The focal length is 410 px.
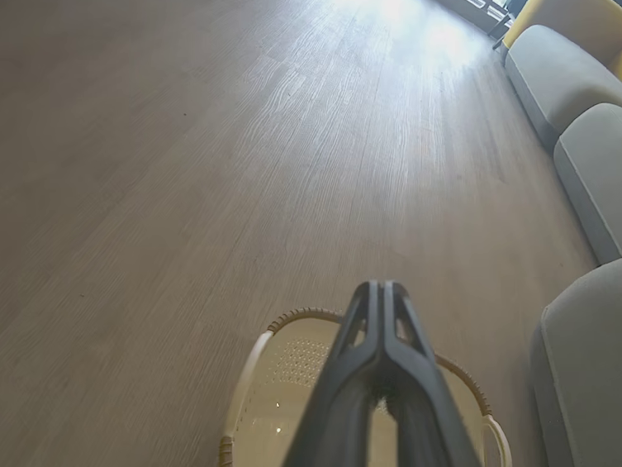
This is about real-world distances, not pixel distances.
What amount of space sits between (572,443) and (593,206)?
0.949 meters

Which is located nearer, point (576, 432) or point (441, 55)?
point (576, 432)

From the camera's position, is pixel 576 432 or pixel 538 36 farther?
pixel 538 36

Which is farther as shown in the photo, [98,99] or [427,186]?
[427,186]

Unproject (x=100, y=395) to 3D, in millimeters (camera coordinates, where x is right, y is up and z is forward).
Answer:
(-236, -184, 500)

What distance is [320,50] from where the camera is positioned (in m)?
1.419

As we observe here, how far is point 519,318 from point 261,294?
0.572 m

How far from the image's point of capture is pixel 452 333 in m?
0.734

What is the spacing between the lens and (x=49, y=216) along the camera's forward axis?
64.7cm

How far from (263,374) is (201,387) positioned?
90 millimetres

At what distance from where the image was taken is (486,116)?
63.93 inches

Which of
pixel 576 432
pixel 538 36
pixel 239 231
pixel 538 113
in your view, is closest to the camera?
pixel 576 432

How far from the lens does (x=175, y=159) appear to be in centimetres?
81.1

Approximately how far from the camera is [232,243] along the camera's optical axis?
28.15 inches

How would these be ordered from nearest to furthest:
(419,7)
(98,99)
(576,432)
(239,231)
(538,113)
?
(576,432) → (239,231) → (98,99) → (538,113) → (419,7)

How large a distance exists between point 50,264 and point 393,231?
0.594 metres

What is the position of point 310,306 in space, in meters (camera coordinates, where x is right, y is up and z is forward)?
(-0.001, -0.118, 0.672)

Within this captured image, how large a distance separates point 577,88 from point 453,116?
579 millimetres

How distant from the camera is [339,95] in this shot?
48.52 inches

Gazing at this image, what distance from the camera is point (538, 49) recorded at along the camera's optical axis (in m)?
1.954

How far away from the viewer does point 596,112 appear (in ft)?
4.382

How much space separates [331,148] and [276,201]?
27.7 centimetres

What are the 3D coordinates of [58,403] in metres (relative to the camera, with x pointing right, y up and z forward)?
(-0.271, -0.185, 0.483)
